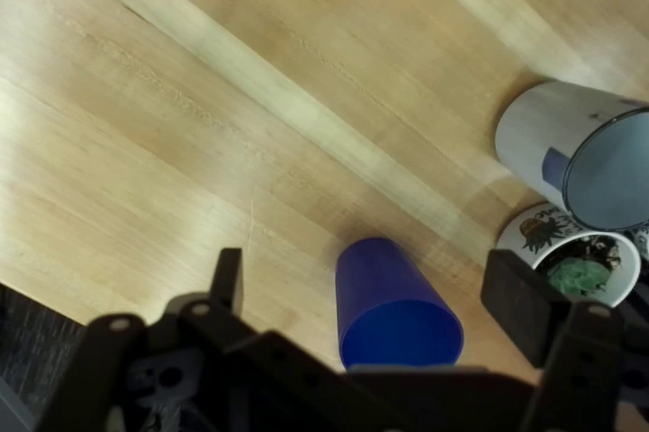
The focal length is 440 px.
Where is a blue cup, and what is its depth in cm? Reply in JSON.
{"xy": [376, 273], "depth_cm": 30.9}
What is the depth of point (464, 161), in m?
0.338
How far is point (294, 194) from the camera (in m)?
0.348
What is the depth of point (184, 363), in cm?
11.2
